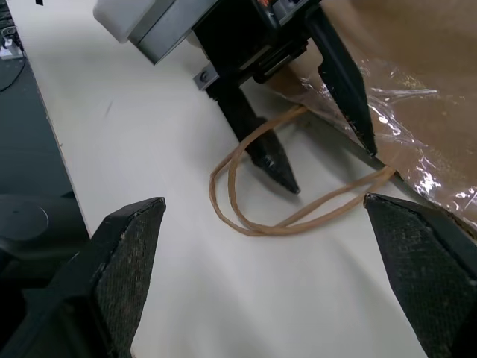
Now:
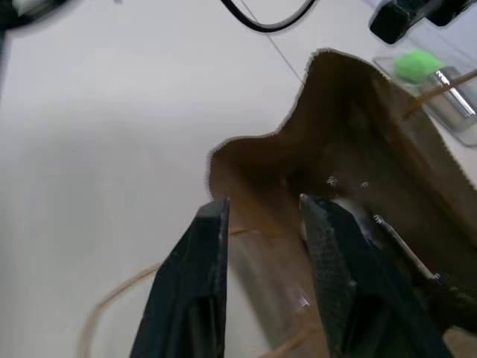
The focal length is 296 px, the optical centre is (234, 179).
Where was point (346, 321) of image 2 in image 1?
on the gripper
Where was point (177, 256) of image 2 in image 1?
on the gripper
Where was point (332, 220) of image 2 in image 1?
on the gripper
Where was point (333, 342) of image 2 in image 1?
on the gripper
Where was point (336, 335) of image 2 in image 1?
on the gripper
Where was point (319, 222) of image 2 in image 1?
on the gripper
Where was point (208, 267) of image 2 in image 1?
on the gripper
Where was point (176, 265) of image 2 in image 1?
on the gripper
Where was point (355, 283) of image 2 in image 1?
on the gripper
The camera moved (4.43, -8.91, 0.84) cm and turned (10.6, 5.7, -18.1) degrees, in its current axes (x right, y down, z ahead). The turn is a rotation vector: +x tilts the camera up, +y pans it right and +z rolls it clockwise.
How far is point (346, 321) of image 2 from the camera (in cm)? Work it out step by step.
Same point in image 1: it moves with the camera, so can't triangulate
Estimated depth ≈ 6.4 cm
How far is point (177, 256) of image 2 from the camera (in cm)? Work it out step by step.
Same point in image 1: it moves with the camera, so can't triangulate
Estimated depth ≈ 6.7 cm
